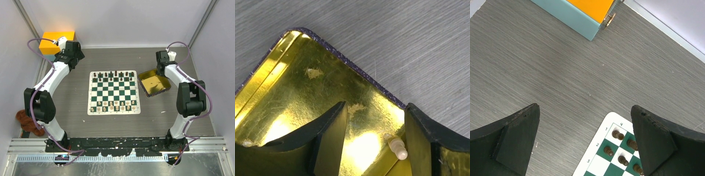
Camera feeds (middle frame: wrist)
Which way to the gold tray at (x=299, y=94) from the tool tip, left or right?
Left.

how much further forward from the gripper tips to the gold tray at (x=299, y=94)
Around 42 millimetres to go.

